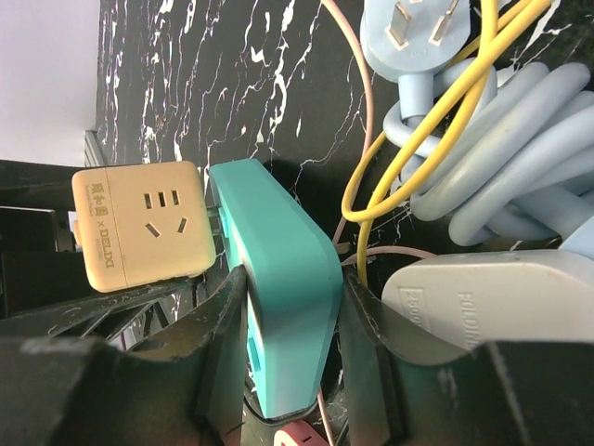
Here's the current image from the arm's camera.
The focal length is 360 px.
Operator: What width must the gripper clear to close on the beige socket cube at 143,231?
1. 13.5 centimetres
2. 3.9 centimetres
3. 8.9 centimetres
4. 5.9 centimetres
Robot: 4. 5.9 centimetres
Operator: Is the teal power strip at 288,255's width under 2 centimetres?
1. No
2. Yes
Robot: 1. No
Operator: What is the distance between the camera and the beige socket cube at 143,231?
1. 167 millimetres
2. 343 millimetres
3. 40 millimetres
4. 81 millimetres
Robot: 1. 167 millimetres
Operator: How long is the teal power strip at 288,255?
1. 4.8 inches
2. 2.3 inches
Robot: 1. 4.8 inches
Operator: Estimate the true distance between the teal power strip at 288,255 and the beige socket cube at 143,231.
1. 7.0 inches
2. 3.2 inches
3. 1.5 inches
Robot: 2. 3.2 inches
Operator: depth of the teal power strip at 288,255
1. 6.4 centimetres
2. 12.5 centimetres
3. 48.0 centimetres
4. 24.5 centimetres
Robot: 2. 12.5 centimetres
